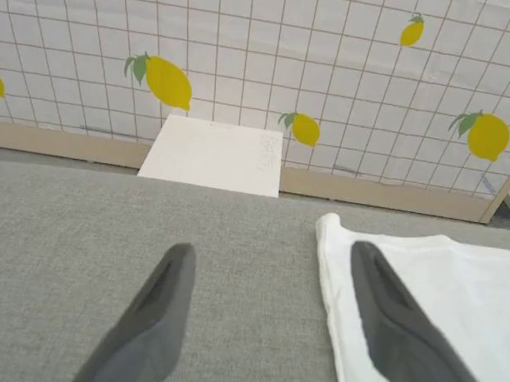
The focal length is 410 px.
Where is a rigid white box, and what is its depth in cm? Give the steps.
Pixel: (216, 156)
Opposite edges: (153, 144), (281, 163)
Size in pixels = sqrt((281 - 153)^2 + (163 - 144)^2) = 129 px
True size: about 22.1 cm
Distance = focal length * true size / size in pixels = 410 * 22.1 / 129 = 70.2 cm
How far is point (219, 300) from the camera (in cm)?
21.9
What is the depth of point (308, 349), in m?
0.202
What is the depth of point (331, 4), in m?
0.626
